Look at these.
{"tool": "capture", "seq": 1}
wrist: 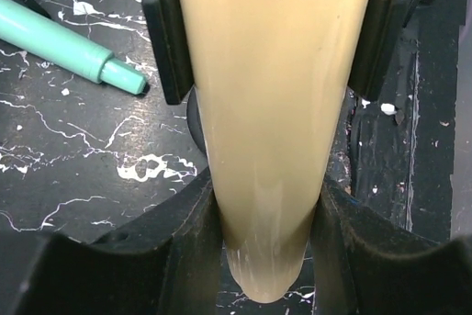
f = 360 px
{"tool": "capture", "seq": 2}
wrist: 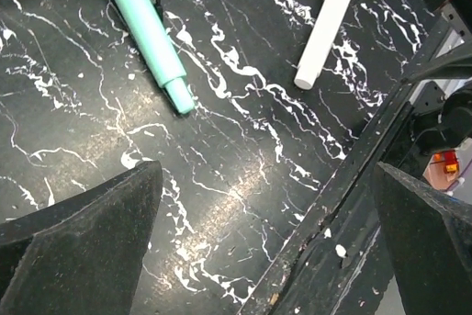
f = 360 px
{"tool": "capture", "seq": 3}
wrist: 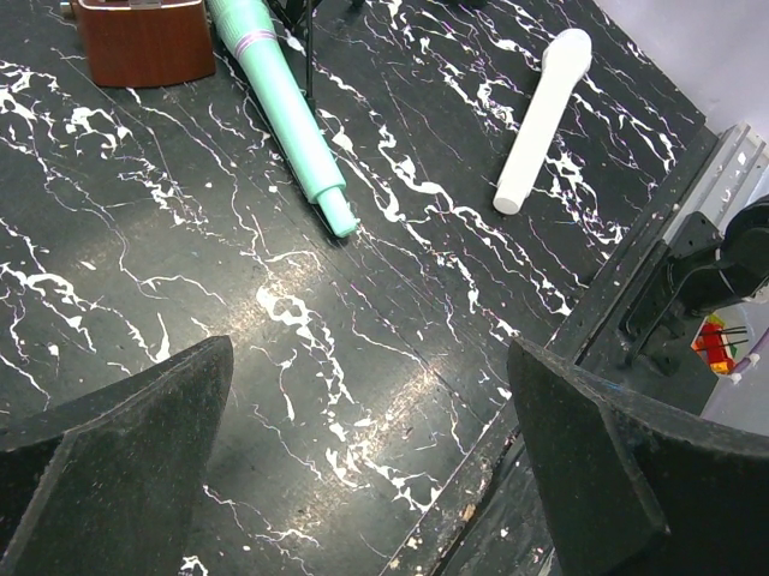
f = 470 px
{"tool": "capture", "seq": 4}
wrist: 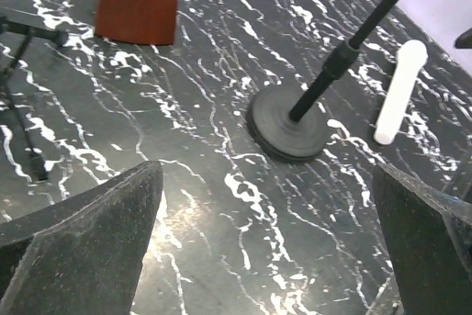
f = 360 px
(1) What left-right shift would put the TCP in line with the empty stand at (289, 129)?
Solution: right: 2.3 centimetres
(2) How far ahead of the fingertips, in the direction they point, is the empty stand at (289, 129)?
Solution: roughly 19.4 centimetres
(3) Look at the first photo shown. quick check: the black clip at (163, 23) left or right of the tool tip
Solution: left
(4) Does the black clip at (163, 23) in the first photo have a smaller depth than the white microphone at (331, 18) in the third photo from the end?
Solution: yes
